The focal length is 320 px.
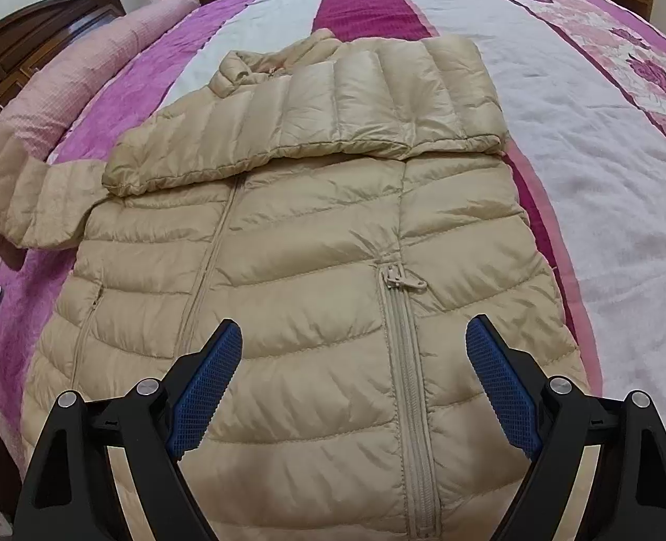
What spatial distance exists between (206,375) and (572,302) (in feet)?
0.64

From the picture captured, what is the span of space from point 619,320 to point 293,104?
0.30m

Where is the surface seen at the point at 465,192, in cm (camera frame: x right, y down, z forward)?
(8.4, -4.8, 18.5)

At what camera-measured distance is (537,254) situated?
148 millimetres

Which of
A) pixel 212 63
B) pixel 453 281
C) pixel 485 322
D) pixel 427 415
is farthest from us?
pixel 212 63

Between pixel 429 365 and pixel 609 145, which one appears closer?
pixel 429 365

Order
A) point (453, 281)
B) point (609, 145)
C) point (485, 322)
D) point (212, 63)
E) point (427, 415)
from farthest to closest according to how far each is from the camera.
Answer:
point (212, 63) > point (609, 145) > point (453, 281) > point (427, 415) > point (485, 322)

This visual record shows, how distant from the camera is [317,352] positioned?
159 mm

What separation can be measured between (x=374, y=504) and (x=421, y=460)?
0.03 m

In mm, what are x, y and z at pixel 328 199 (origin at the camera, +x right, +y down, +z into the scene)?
(-3, -48, 213)

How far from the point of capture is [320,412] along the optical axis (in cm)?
14.2

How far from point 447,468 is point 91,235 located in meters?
0.38

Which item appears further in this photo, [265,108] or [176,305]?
[265,108]

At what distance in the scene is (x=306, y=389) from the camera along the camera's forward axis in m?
0.15

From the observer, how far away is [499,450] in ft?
0.36

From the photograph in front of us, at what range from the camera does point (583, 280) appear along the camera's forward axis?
0.16 meters

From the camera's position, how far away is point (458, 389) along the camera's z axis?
133 millimetres

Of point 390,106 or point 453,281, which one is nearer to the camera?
point 453,281

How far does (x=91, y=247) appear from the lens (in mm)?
267

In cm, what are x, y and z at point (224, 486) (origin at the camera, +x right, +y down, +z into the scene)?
(-5.6, 11.0, 12.7)

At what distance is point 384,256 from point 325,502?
0.443 feet

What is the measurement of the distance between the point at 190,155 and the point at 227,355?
23.6 cm

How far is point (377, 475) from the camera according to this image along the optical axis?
12.0cm
